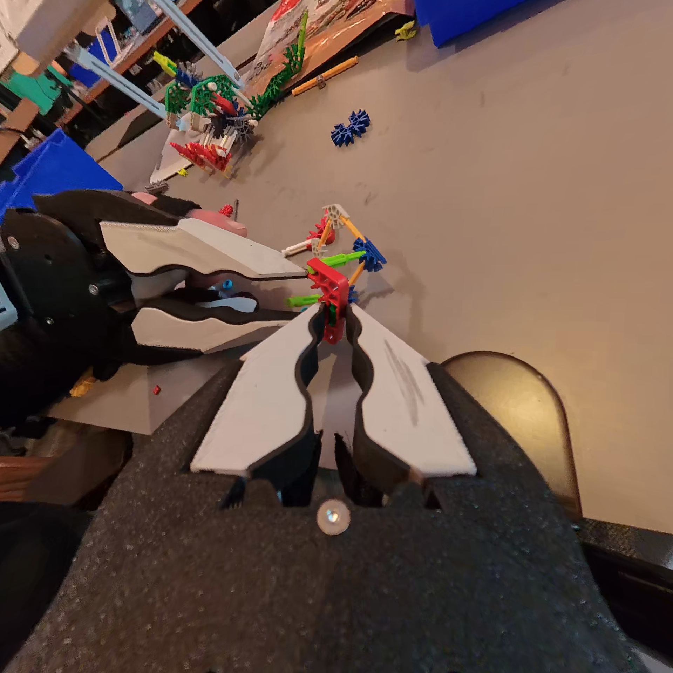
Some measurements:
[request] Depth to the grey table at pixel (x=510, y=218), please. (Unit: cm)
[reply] about 16.5 cm
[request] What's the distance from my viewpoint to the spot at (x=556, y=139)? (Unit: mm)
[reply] about 170 mm
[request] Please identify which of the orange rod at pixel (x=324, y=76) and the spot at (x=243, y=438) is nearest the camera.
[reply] the spot at (x=243, y=438)
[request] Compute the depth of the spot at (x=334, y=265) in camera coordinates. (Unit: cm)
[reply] about 15.3 cm
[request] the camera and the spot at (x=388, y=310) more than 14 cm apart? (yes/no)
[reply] yes
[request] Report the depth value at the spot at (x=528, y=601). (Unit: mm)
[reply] about 42 mm
